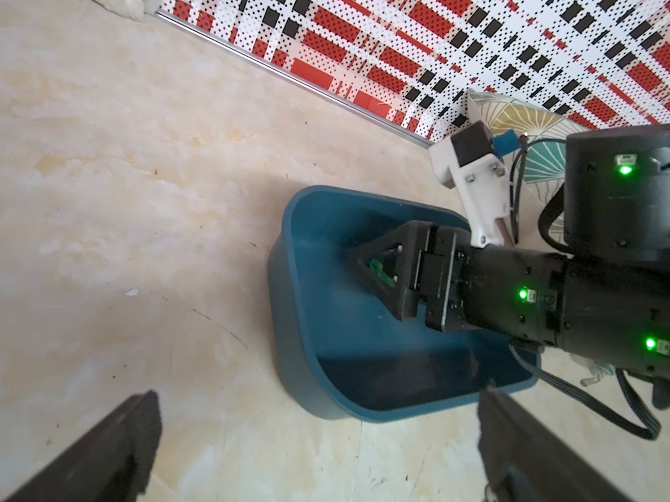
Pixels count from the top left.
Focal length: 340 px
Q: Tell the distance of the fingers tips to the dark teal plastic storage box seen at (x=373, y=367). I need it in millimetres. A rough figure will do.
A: 213
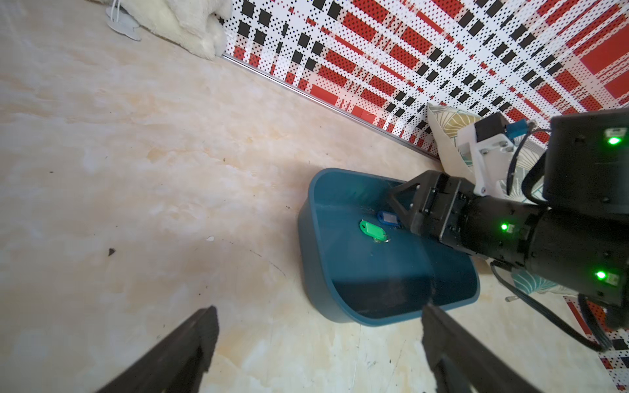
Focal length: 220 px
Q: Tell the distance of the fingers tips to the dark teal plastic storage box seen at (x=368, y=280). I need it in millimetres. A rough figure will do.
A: 213
